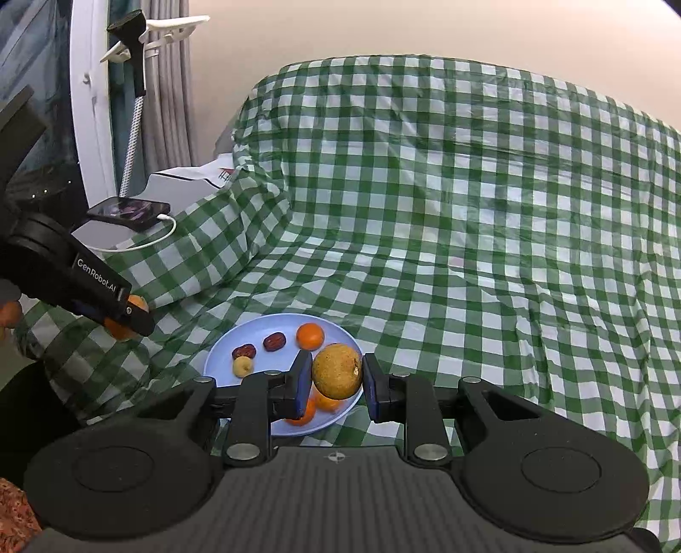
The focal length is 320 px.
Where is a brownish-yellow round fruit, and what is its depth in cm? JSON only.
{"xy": [337, 371], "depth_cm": 12.7}
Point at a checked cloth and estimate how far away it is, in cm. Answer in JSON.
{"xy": [468, 213], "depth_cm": 62.0}
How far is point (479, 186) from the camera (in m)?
0.61
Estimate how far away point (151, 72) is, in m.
0.63
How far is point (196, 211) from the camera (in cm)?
50.5
